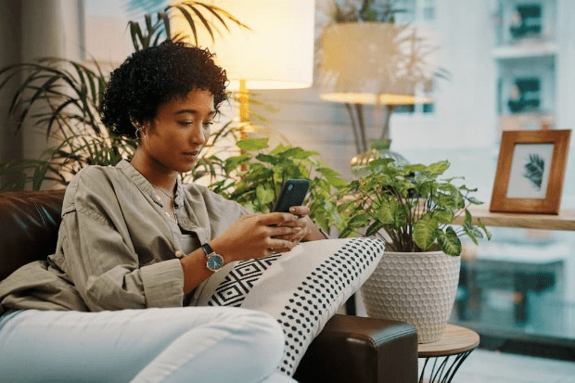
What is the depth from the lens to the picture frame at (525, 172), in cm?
276.6
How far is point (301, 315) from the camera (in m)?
1.578
